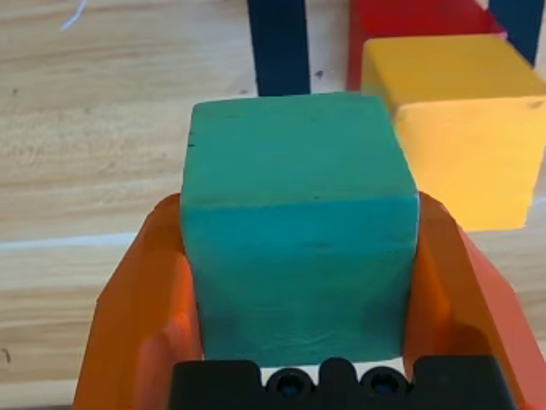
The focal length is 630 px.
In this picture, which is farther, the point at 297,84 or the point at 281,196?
the point at 297,84

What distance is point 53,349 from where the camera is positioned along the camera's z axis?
31.0 cm

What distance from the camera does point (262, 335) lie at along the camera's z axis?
4.86 inches

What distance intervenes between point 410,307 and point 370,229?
0.067ft

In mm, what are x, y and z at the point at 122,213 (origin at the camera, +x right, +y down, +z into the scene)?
(-62, 3, 262)

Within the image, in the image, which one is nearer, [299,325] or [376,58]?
[299,325]

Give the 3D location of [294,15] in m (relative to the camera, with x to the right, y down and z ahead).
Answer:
(0.007, -0.065, 0.214)

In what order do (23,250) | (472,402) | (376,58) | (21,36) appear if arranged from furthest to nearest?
(23,250) → (21,36) → (376,58) → (472,402)

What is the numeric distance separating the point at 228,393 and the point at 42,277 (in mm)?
230

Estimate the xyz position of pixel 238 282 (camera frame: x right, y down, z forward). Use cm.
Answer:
(-0.6, 1.4, 11.5)

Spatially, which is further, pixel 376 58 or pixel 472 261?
pixel 376 58

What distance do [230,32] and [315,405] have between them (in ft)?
0.549

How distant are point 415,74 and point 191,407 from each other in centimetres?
11.2

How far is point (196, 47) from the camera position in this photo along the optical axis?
0.721 ft

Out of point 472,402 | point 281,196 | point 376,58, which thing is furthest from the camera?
point 376,58

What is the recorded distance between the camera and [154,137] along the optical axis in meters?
0.241

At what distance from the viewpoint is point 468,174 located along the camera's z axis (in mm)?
159

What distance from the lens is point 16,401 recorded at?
33.3 cm

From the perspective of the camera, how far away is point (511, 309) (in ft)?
0.334

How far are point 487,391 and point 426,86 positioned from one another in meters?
0.094

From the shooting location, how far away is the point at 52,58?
220 mm

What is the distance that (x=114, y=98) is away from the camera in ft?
0.757

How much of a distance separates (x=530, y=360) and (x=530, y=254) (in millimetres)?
206
